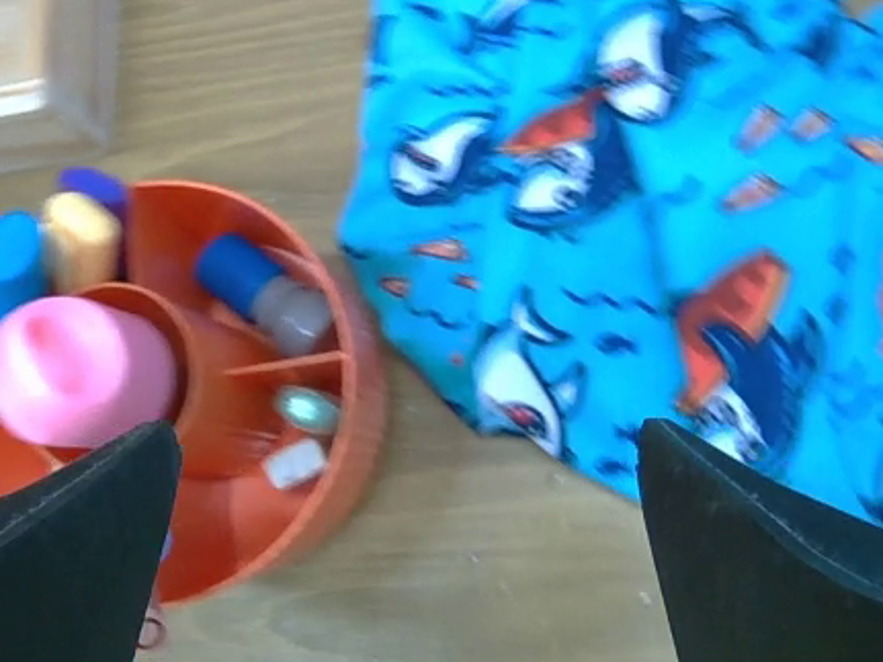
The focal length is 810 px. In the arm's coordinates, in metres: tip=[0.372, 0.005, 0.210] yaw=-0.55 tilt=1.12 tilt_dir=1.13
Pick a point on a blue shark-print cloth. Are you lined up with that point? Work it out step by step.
Blue shark-print cloth: pixel (660, 185)
Going straight down, the gripper lands at: (521, 490)
Offset right in the image ≈ 0.061 m
Offset up in the image ≈ 0.107 m
Image right, in the arm's axes = (cos(yaw), sin(yaw)) = (cos(-0.55), sin(-0.55)) = (0.853, -0.523)
Image up, in the arm's axes = (-sin(yaw), cos(yaw)) = (0.523, 0.853)
Move = offset right × image right + offset up × image up = 0.061 × (0.853, -0.523) + 0.107 × (0.523, 0.853) = (0.108, 0.059) m
Target = tip + move = (0.372, 0.005) + (0.108, 0.059) = (0.480, 0.064) m
Length of the move = √(0.108² + 0.059²) = 0.123 m
Lined up (within 0.02 m)? 0.123 ≥ 0.02, so no
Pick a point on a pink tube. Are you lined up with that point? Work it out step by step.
Pink tube: pixel (76, 369)
Going straight down, the gripper lands at: (521, 490)
Offset right in the image ≈ -0.102 m
Offset up in the image ≈ 0.027 m
Image right, in the arm's axes = (cos(yaw), sin(yaw)) = (cos(-0.55), sin(-0.55)) = (0.853, -0.523)
Image up, in the arm's axes = (-sin(yaw), cos(yaw)) = (0.523, 0.853)
Move = offset right × image right + offset up × image up = -0.102 × (0.853, -0.523) + 0.027 × (0.523, 0.853) = (-0.073, 0.076) m
Target = tip + move = (0.372, 0.005) + (-0.073, 0.076) = (0.299, 0.081) m
Length of the move = √((-0.073)² + 0.076²) = 0.105 m
Lined up (within 0.02 m)? 0.105 ≥ 0.02, so no
